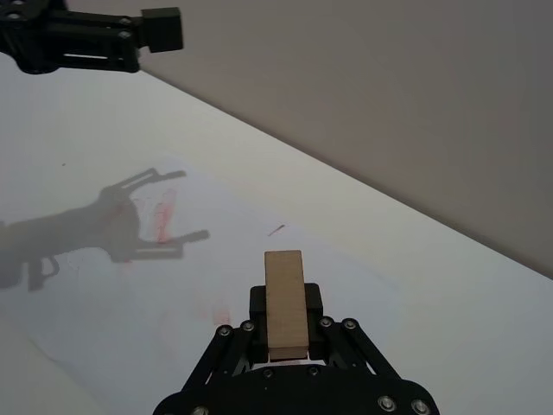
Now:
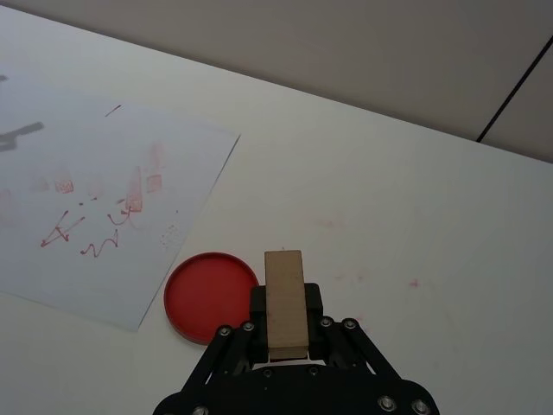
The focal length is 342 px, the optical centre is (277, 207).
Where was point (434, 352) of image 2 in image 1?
out of view
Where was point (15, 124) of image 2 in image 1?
[182, 227]
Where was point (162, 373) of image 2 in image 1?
out of view
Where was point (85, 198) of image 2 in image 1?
hidden
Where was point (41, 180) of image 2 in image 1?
[196, 301]
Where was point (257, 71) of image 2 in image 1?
[428, 206]
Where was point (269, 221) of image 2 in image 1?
out of view
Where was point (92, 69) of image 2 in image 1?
[260, 176]
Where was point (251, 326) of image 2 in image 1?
on the gripper
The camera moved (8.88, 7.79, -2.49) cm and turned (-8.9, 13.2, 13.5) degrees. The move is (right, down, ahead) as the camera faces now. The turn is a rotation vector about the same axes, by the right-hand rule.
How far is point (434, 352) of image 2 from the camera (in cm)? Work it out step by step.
In image 1: out of view, so can't triangulate
Depth by eye ≈ 24.5 cm
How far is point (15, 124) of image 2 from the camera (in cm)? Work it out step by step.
In image 1: (182, 227)
Lens distortion: small
Corrected for the turn = (182, 227) rotated by (8.9, -13.2, -13.5) degrees = (92, 207)
Shift in y = 207 - 124 = 83 px
Pixels from centre = 207 - 207 = 0 px
Depth = (focal length * move down - pixels from centre * move ahead) / shift = (342 * 7.79 - 0 * (-2.49)) / 83 = (2664.18 - 0) / 83 = 2664.18 / 83 = 32.1 cm
